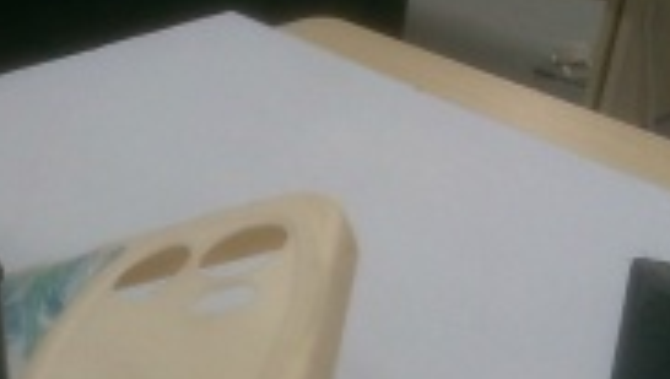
[INFO] the spot at (x=233, y=57) depth (from camera): 55.7 cm
[INFO] farther one between the spot at (x=75, y=104) and the spot at (x=112, y=193): The spot at (x=75, y=104)
[INFO] distance between the spot at (x=119, y=101) and the spot at (x=233, y=57): 9.8 cm
[INFO] lens-to-spot at (x=388, y=263) distance: 35.9 cm
[INFO] depth reading for the spot at (x=119, y=101): 49.2 cm
[INFO] measured depth of the spot at (x=458, y=93): 56.2 cm
